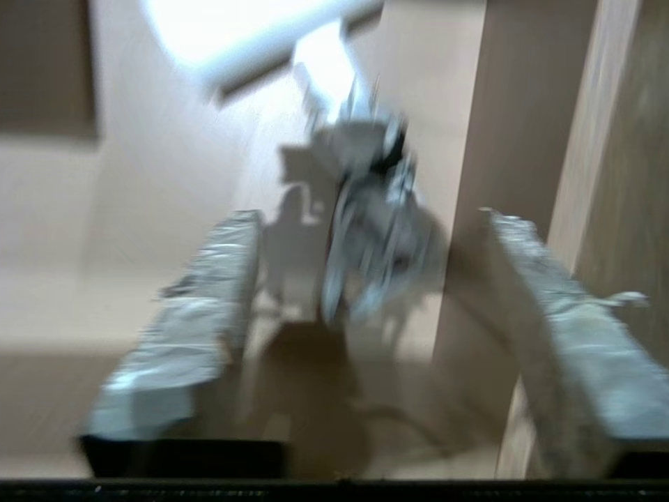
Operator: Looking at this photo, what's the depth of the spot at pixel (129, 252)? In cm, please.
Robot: It's 27.7 centimetres away.
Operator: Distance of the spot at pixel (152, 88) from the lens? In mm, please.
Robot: Depth: 254 millimetres.
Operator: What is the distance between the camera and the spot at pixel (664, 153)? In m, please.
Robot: Roughly 0.257 metres.
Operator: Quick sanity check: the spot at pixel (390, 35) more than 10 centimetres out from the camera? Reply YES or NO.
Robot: YES
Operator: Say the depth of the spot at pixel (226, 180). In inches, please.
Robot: 10.7 inches.
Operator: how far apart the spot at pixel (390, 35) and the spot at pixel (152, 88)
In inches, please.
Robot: ~5.5 inches
